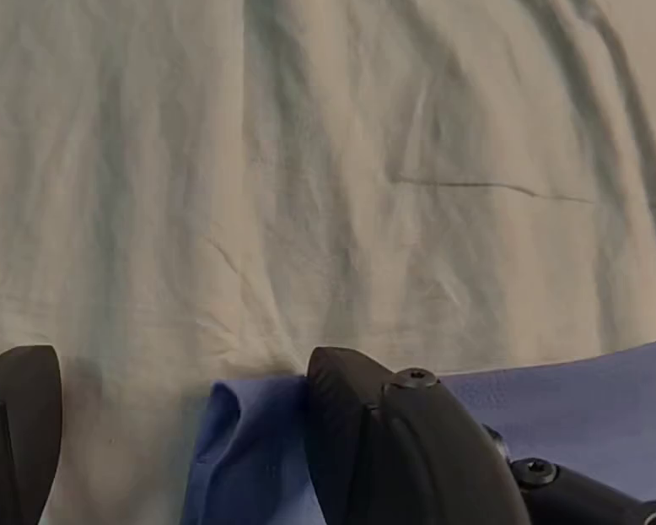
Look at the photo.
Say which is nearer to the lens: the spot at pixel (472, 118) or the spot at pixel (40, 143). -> Going with the spot at pixel (40, 143).
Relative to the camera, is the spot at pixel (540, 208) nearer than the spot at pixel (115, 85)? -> no
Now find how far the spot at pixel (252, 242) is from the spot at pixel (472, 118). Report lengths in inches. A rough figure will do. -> They're about 3 inches apart.
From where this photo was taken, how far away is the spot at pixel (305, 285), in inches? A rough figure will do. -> The spot at pixel (305, 285) sits about 5 inches away.
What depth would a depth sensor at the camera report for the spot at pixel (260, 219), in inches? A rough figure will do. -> Approximately 5 inches.
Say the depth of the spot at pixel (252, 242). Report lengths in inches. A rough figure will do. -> The spot at pixel (252, 242) sits about 5 inches away.
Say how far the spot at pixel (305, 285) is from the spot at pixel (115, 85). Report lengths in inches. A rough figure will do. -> roughly 3 inches
